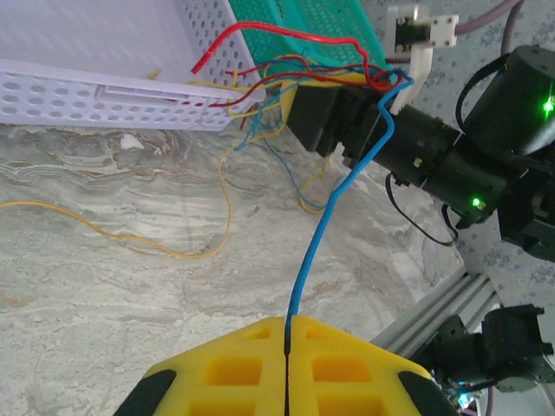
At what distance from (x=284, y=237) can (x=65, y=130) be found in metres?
0.245

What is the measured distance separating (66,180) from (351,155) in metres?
0.239

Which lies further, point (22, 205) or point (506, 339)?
point (506, 339)

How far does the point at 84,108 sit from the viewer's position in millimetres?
270

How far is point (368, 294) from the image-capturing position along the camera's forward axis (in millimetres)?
460

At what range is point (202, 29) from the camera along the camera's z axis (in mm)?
422

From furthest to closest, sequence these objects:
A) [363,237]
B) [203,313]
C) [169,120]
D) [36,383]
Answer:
[363,237] > [169,120] > [203,313] > [36,383]

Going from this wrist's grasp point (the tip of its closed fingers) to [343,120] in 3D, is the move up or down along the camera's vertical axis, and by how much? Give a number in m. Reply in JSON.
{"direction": "up", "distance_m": 0.106}

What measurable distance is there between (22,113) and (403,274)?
0.508m

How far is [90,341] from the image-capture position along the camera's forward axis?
9.71 inches

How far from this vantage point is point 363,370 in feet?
0.218

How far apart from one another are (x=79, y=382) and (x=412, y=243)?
51.1 centimetres

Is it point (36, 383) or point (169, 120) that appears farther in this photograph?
point (169, 120)

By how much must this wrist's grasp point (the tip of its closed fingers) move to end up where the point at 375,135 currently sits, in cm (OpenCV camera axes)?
(7.2, -9.2, 17.3)

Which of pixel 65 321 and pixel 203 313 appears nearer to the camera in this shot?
pixel 65 321

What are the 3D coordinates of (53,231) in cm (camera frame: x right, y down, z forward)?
(-17.6, 1.8, 26.0)

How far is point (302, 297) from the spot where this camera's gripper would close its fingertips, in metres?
0.302

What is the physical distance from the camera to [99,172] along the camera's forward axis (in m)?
0.301

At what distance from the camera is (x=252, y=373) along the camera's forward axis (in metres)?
0.070

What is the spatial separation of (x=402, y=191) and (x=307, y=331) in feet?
1.993

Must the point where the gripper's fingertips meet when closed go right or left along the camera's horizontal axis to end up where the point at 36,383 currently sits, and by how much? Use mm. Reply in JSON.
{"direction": "left", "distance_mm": 161}

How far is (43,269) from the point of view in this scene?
0.809 feet

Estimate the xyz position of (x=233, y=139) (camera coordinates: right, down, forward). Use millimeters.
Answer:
(-59, -85, 420)

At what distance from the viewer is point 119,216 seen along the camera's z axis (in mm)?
296

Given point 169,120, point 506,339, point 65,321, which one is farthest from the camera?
point 506,339

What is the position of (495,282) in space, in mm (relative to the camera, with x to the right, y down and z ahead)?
(455, 158, 716)

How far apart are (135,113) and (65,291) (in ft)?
0.522
